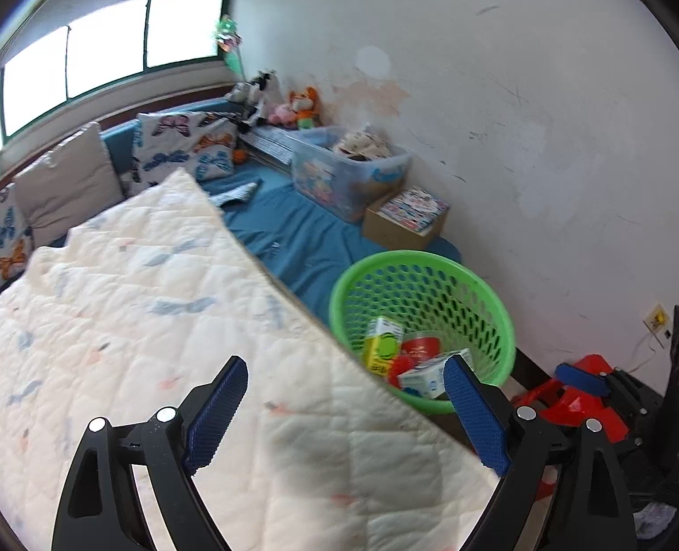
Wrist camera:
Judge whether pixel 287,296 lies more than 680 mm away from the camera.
no

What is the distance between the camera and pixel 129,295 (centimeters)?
It's roughly 26.9 cm from the lens.

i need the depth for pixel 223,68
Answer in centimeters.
Somewhere near 154.7 cm.

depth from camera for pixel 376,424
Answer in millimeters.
The camera is 206 mm from pixel 376,424.

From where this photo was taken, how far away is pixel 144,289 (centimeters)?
About 28.0 cm.

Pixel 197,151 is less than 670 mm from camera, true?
no

